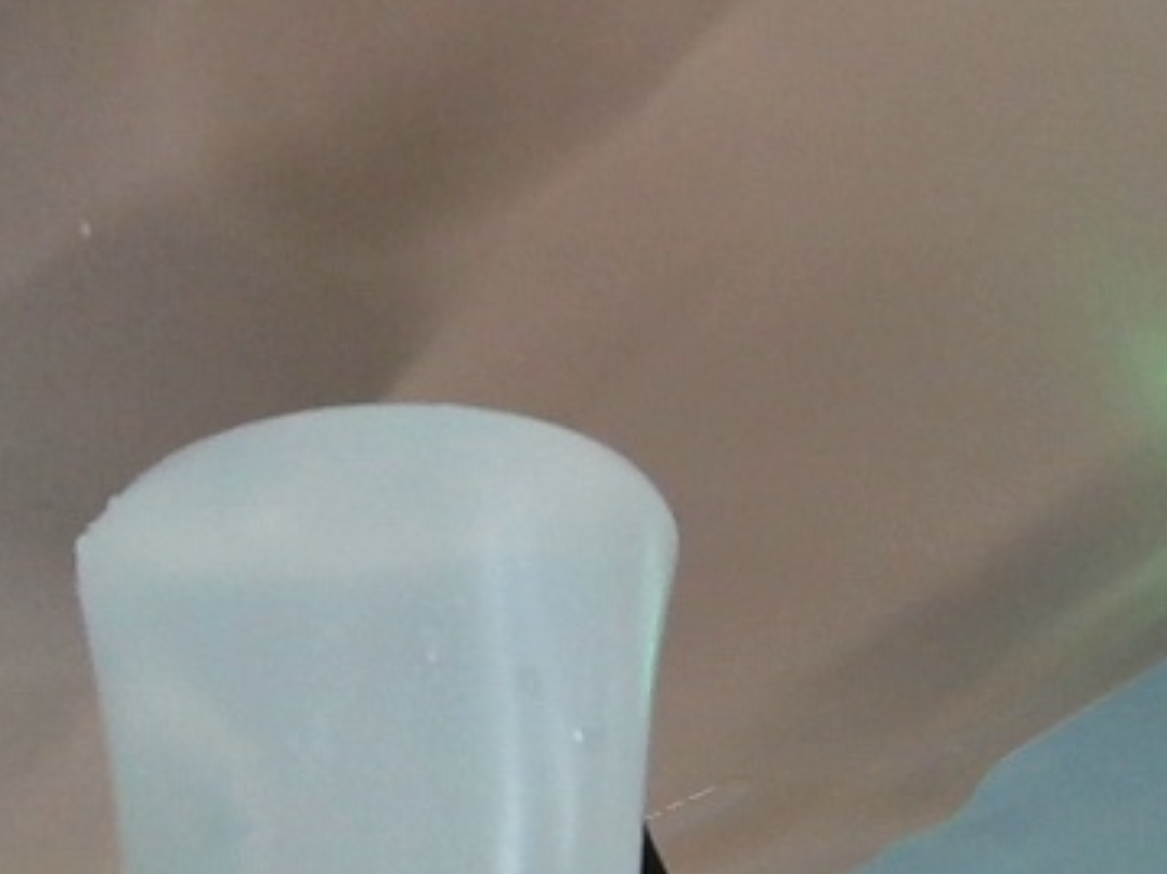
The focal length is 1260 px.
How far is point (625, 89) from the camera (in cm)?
19.1
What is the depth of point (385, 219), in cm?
19.4
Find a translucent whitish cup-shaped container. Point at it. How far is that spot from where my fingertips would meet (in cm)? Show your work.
Where the fingertips would meet: pixel (432, 869), depth ≈ 16.4 cm
Translucent whitish cup-shaped container: pixel (372, 618), depth ≈ 11.7 cm
Forward = object depth − fingertip depth = 11.7 − 16.4 = -4.7 cm
Right of the fingertips ≈ -0.2 cm
Down from the fingertips ≈ -4.0 cm
Distance = √(forward² + right² + down²) = √((-4.7)² + (-0.2)² + (-4.0)²) = 6.2 cm
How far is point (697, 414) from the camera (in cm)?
28.0
